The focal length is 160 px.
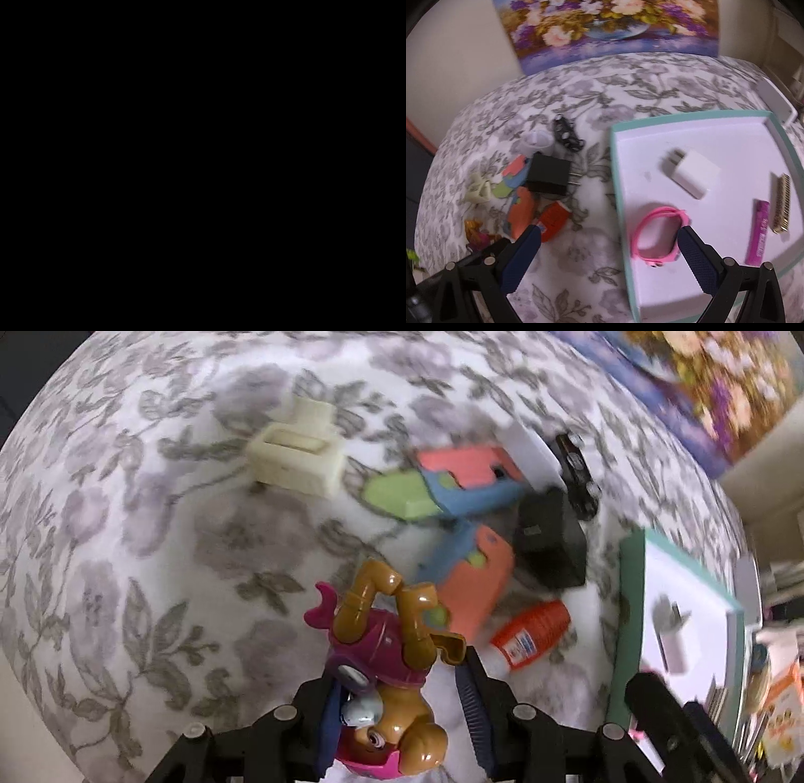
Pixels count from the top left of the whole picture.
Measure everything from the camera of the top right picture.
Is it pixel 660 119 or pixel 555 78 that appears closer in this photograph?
pixel 660 119

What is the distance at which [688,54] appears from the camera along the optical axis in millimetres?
338

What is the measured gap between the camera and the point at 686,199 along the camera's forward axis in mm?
164

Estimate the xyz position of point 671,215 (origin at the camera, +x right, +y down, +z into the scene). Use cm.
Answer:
(6.7, 5.2, 14.8)

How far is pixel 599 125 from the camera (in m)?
0.25

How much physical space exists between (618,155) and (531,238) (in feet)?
0.49

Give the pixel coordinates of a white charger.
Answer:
[691, 177]

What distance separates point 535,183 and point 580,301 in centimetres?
14.6

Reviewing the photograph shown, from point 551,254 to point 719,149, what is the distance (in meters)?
0.26

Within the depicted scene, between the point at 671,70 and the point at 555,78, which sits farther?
the point at 555,78

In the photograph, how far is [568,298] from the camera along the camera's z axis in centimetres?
13.4

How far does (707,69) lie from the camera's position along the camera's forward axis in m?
0.29

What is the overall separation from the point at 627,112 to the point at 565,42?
31.6 centimetres

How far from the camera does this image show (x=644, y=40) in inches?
13.35

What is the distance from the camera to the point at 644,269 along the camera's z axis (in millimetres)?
137

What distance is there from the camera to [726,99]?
0.759 feet

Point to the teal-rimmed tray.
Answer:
(791, 160)

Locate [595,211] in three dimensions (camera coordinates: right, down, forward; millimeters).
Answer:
(-11, 57, 184)

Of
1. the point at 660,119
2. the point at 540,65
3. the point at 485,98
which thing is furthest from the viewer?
the point at 485,98

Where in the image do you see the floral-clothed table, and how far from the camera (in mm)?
(578, 257), 160 mm
